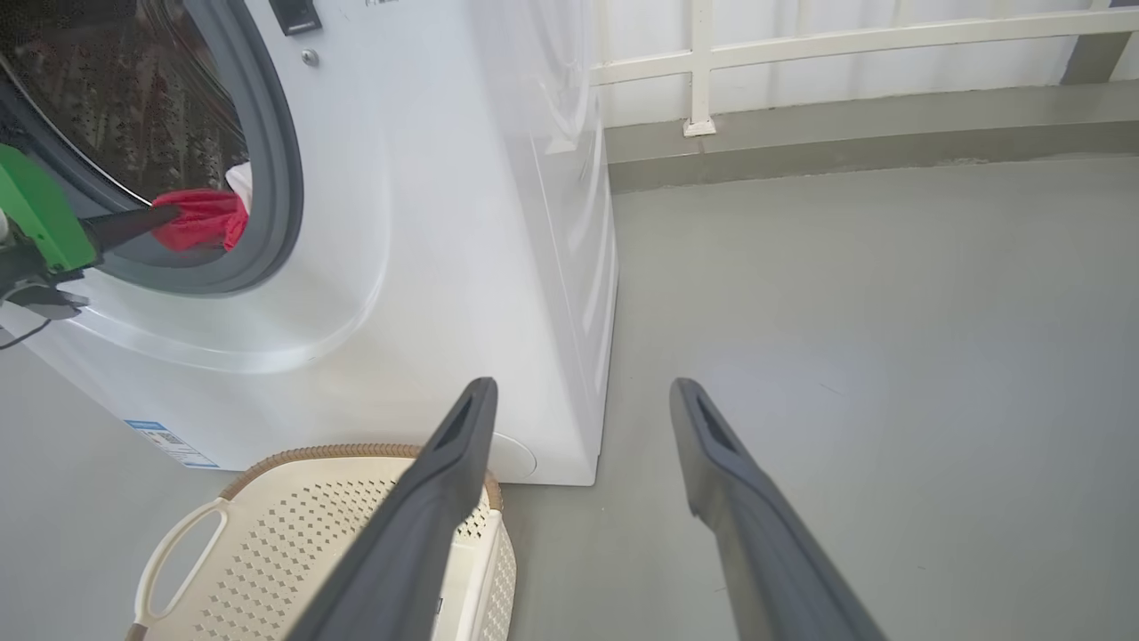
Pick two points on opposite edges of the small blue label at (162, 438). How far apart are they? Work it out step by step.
Physical size ≈ 10.0 cm
Endpoints: (137, 420), (205, 469)
Size in the image = √((205 − 137)² + (469 − 420)²) = 84 px
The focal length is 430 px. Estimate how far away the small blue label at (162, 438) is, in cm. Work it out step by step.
Distance from the camera = focal length × physical size / size in the image = 430 × 10.0 / 84 = 51.2 cm
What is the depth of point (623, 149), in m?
0.93
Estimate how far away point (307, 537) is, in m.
0.43
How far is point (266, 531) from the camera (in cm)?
40.5
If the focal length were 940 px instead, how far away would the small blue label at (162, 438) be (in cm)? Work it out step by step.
Distance from the camera = focal length × physical size / size in the image = 940 × 10.0 / 84 = 111.9 cm
